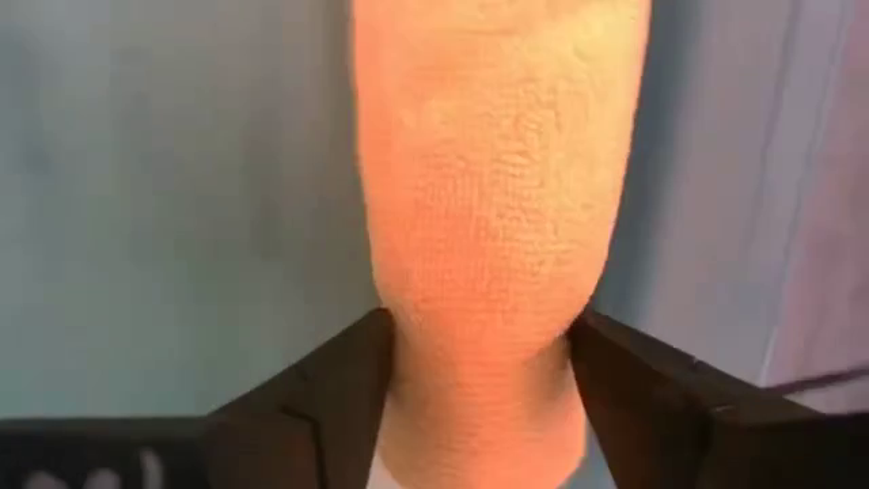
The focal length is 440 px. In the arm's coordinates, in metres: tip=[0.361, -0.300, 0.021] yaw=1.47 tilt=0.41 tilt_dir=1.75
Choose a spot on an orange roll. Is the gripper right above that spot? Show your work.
Orange roll: at (474, 313)
Spot straight below the gripper: (479, 321)
Offset right in the picture ≈ -0.008 m
Offset up in the picture ≈ 0.009 m
Picture right, in the arm's axes = (cos(yaw), sin(yaw)) = (cos(1.47), sin(1.47)) = (0.101, 0.995)
Picture up, in the arm's axes = (-sin(yaw), cos(yaw)) = (-0.995, 0.101)
Move = offset right × picture right + offset up × picture up = -0.008 × (0.101, 0.995) + 0.009 × (-0.995, 0.101) = (-0.010, -0.007) m
Goal = tip + move = (0.361, -0.300) + (-0.010, -0.007) = (0.351, -0.307) m
Distance to move = √((-0.010)² + (-0.007)²) = 0.012 m
Lined up (within 0.02 m)? 0.012 < 0.02, so yes
